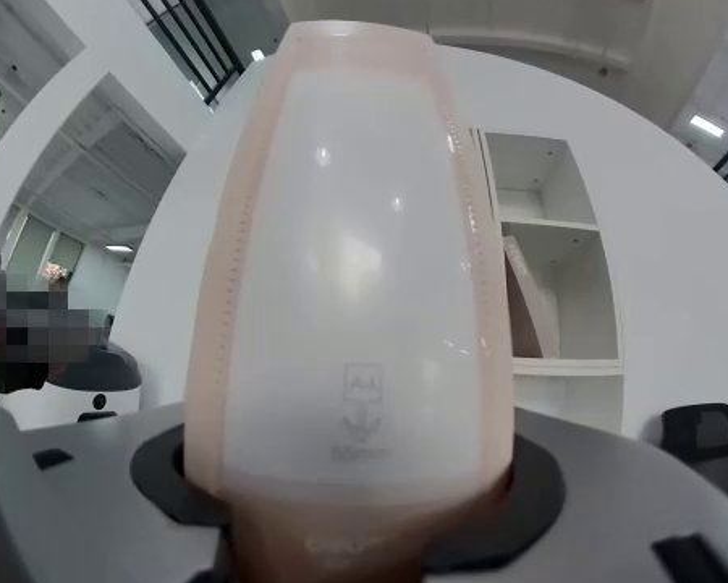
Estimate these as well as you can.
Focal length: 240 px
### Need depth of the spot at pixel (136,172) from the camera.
Maybe 1.488 m.

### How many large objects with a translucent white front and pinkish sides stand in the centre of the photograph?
One.

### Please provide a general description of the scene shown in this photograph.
A translucent, pale object with pinkish sides stands upright in the foreground, held between dark parts at the bottom of the view. Behind it is an indoor space with white walls, built-in shelving on the right and ceiling lights. The wide-angle lens makes the surroundings appear curved.

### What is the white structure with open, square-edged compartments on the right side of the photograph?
A shelving unit.

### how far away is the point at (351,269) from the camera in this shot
The depth is 0.070 m.

